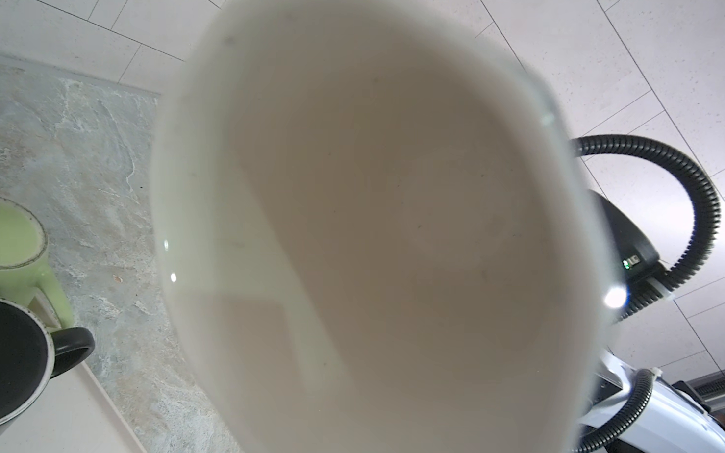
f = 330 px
Can you tell how far the spot at <59, 399> is from the camera?
Around 24.6 centimeters.

Where along the depth axis is the spot at <579, 30>, counting from the camera?
61.6 centimeters from the camera.

How far back from the lens is the spot at <118, 107>?
Around 52.4 centimeters.

Compare the depth of the spot at <127, 40> and the spot at <4, 116>. Which is farther?
the spot at <127, 40>

Distance from the spot at <673, 402> to the spot at <59, 399>?
Approximately 53.2 centimeters.

Say whether the spot at <30, 106> is located less than 22 centimeters from the camera that shot this.
no

Range to the spot at <673, 402>?
Close to 30.5 centimeters.

